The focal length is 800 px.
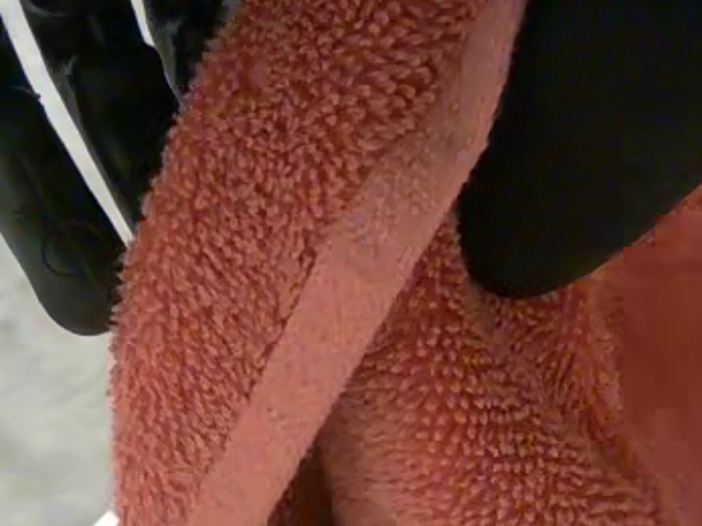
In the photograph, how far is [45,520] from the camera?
54.1 centimetres

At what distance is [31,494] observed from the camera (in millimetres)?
540

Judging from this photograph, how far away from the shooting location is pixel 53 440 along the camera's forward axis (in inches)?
21.90

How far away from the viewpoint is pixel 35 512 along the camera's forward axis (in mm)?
538

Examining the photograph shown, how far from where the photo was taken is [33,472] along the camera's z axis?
21.41 inches

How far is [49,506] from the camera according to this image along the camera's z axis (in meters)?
0.545
